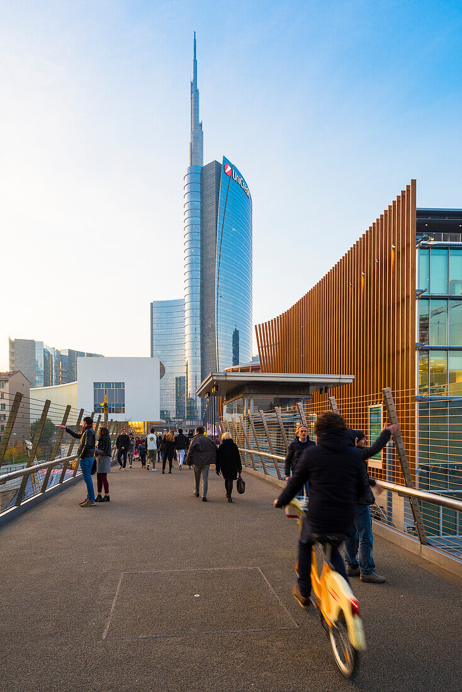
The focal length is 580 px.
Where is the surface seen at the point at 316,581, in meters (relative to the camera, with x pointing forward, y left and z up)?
(4.25, -0.63, -1.73)

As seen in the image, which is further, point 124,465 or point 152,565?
point 124,465

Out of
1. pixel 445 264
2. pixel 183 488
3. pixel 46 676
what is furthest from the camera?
pixel 445 264

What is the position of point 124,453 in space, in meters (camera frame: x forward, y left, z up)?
(24.11, 4.45, -4.50)

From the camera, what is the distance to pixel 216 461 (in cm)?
1236

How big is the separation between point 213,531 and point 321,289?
83.8 ft

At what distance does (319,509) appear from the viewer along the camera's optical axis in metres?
3.92

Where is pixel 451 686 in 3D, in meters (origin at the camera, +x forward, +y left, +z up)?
(3.40, -1.30, -2.00)

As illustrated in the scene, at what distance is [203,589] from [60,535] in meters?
3.53

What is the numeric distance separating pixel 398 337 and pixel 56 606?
20.7 m

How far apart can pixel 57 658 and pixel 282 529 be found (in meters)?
5.02

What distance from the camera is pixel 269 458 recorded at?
18.7m

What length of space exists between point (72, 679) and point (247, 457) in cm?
1972

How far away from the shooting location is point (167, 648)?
3951 millimetres

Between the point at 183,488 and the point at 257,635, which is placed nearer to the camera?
the point at 257,635

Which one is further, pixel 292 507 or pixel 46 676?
pixel 292 507

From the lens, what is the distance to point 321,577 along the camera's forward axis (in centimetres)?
415

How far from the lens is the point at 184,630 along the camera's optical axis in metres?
4.27

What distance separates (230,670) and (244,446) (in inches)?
718

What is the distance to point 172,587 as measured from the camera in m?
5.38

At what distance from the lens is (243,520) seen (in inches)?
363

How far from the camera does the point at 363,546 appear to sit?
5.70 metres

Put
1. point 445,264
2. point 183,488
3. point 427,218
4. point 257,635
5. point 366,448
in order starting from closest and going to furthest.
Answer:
point 257,635 → point 366,448 → point 183,488 → point 445,264 → point 427,218
